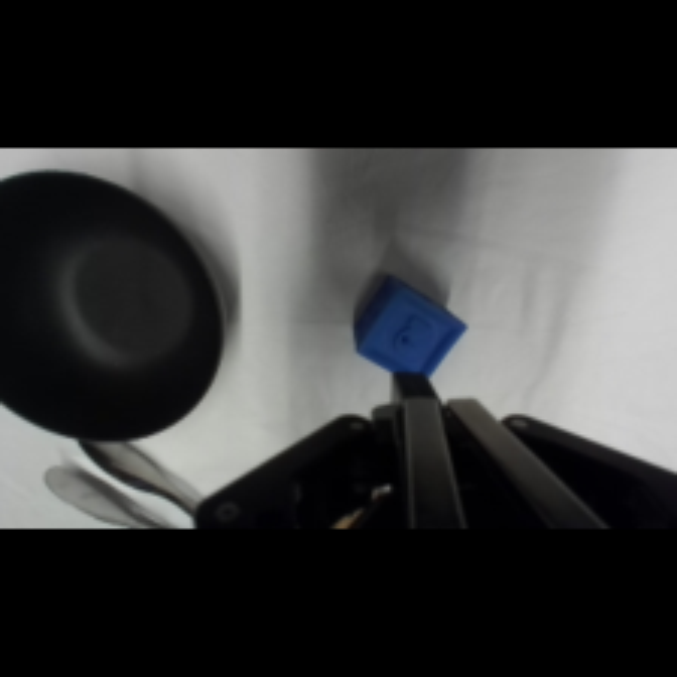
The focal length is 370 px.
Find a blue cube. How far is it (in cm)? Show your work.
Location: (409, 330)
Edges: (380, 364), (426, 296)
Size in the image = √((426 - 380)² + (364 - 296)²) = 82 px
Actual size ≈ 5.6 cm
Distance = focal length × actual size / size in the image = 370 × 5.6 / 82 = 25.3 cm
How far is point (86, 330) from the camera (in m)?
0.291
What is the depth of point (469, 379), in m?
0.311
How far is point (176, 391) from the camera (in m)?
0.275
